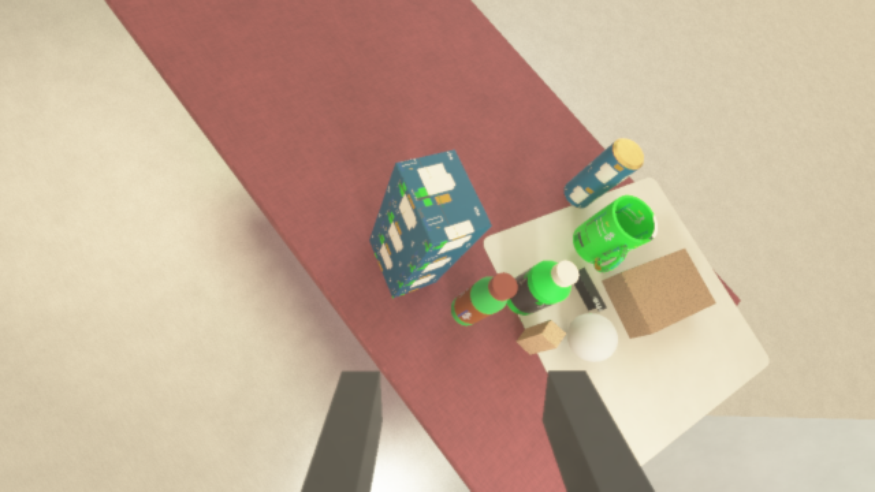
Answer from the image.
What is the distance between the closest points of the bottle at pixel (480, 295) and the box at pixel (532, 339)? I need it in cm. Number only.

6

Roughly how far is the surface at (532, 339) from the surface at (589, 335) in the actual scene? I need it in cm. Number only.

8

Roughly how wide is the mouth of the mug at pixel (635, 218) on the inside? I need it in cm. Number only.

7

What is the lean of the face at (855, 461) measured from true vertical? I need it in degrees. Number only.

0

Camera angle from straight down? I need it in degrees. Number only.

27

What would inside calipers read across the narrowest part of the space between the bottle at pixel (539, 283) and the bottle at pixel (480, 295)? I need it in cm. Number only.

4

